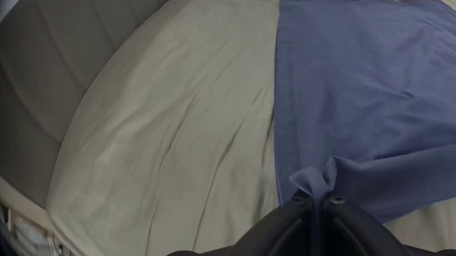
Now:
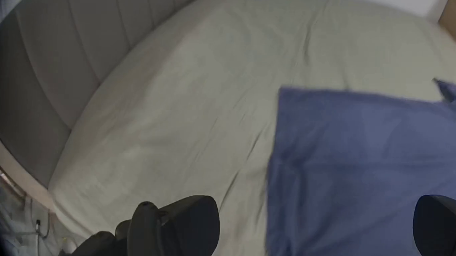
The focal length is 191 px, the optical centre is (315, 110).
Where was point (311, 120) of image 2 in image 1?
[322, 78]
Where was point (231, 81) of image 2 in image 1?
[216, 51]
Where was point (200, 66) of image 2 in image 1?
[182, 44]
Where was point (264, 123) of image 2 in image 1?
[258, 90]
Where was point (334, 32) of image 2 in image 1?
out of view
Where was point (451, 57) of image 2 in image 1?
out of view
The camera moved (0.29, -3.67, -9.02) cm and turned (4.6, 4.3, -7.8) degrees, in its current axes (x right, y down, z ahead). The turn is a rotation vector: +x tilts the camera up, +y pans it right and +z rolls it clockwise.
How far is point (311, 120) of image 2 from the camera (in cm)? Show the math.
Match in image 1: (322, 78)
Lens distortion: small
Corrected for the turn = (322, 78) rotated by (-4.6, -4.3, 7.8) degrees = (311, 94)
Disparity in y = 94 - 120 = -26 px
Pixels from centre = 94 - 110 = -16 px
Depth = (focal length × move down - pixels from centre × move ahead) / disparity = (191 × (-3.67) - (-16) × (-9.02)) / (-26) = (-700.97 - 144.32) / (-26) = -845.29 / (-26) = 32.5 cm
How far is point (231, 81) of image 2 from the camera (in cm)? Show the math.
Match in image 1: (216, 51)
Lens distortion: too large to triangulate
Estimated depth ≈ 35.8 cm
